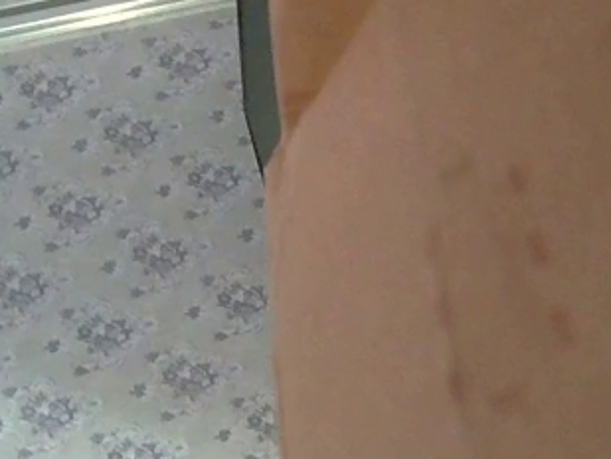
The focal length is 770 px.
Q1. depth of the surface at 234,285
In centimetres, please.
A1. 72.1 centimetres

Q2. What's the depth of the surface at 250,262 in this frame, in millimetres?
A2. 725 millimetres

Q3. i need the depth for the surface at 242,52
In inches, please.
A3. 16.7 inches

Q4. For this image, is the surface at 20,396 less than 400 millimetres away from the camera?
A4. no

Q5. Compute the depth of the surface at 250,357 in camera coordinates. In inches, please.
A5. 28.0 inches

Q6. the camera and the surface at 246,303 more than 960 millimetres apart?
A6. no

